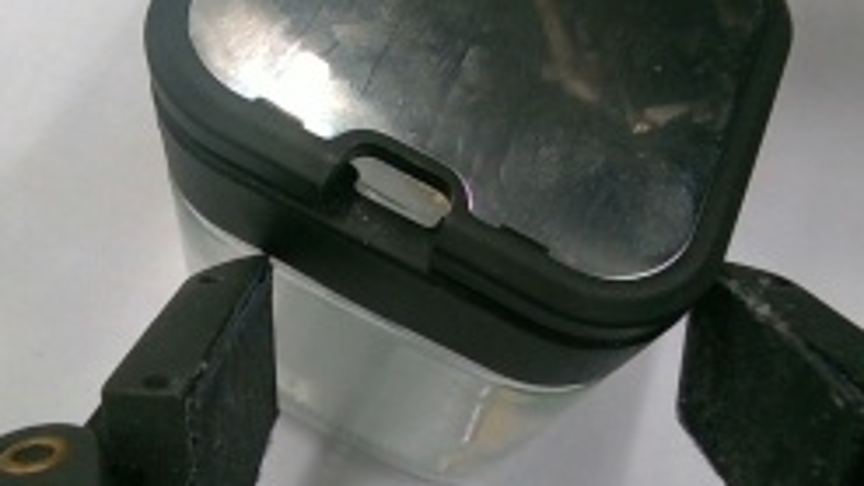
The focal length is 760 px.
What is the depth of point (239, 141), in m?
0.092
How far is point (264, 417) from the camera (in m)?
0.095
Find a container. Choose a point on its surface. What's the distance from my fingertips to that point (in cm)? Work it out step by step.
Where the fingertips would meet: pixel (473, 314), depth ≈ 11.2 cm
Container: pixel (463, 61), depth ≈ 10.1 cm
Ahead = object depth - fingertip depth = 10.1 - 11.2 = -1.1 cm
Right of the fingertips ≈ -0.2 cm
Down from the fingertips ≈ -3.4 cm
Straight-line distance = sqrt(ahead^2 + right^2 + down^2) = sqrt((-1.1)^2 + (-0.2)^2 + (-3.4)^2) = 3.6 cm
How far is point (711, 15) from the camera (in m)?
0.110
